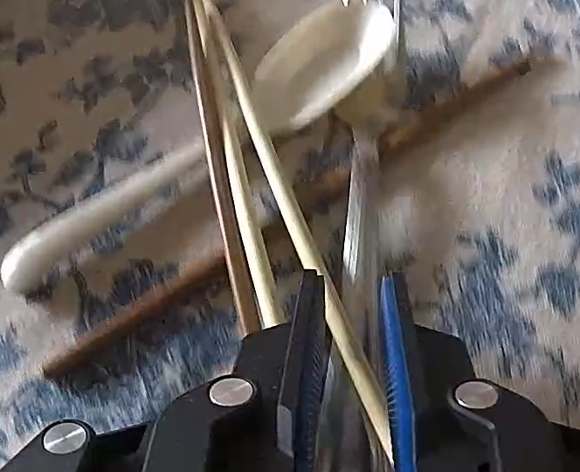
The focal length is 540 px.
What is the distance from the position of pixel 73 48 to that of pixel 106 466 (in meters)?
0.187

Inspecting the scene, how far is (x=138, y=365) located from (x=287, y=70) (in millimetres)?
106

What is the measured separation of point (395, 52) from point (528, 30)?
72 millimetres

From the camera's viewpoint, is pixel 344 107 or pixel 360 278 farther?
pixel 344 107

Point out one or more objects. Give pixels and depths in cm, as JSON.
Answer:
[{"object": "metal fork", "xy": [366, 171], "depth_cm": 16.3}, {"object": "white ceramic spoon", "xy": [321, 79], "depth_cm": 17.3}, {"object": "brown chopstick", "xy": [434, 114], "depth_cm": 17.4}]

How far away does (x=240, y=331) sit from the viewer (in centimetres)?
14.7

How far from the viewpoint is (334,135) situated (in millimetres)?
174

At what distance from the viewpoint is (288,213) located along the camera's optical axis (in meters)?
0.150

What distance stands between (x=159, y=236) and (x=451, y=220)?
0.089 metres

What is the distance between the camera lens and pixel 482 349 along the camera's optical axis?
13.8 centimetres

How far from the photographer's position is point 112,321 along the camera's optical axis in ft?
0.494

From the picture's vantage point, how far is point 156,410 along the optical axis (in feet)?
0.453

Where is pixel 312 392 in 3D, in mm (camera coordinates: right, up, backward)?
(3, -26, -89)

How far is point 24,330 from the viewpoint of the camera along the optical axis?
15.1 cm

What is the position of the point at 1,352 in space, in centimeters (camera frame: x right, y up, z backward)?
(-9.0, -3.9, -14.8)

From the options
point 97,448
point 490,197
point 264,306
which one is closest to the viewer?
point 97,448

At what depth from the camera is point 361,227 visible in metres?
0.156

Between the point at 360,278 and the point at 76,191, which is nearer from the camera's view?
the point at 360,278
